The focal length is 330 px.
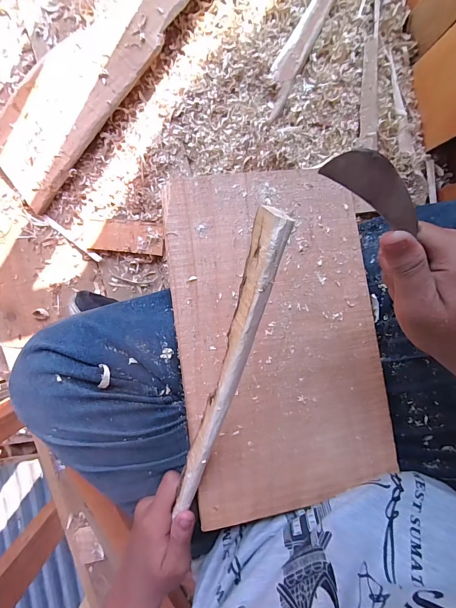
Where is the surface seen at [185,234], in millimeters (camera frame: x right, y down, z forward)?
(-40, -65, 311)

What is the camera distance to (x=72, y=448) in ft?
0.996

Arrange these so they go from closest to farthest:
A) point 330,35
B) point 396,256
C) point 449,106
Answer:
1. point 396,256
2. point 449,106
3. point 330,35

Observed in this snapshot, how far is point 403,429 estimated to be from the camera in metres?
0.346

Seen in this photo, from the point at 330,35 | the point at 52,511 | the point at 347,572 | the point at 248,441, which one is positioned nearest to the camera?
the point at 347,572

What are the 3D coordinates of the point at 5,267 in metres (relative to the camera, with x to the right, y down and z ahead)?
(-0.348, -0.057, 0.515)

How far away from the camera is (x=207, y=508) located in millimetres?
295

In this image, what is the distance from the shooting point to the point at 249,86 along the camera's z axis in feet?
1.542

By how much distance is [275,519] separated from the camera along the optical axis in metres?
0.316

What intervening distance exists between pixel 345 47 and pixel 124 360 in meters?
0.502

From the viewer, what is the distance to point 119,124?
482 mm

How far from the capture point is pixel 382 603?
225mm

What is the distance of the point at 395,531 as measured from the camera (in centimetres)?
28.2

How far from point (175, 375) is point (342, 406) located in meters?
0.168

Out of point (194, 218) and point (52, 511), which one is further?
point (52, 511)

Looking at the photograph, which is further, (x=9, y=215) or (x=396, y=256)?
(x=9, y=215)

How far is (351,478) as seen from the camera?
322 millimetres

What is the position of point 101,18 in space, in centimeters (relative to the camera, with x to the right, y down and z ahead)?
(-17.9, -40.2, 46.5)

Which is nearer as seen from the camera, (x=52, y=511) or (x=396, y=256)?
(x=396, y=256)

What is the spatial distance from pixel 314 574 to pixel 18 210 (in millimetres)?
578

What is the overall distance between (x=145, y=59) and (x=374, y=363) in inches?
18.95

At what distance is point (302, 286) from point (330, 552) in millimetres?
216

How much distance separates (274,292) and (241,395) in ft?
0.337
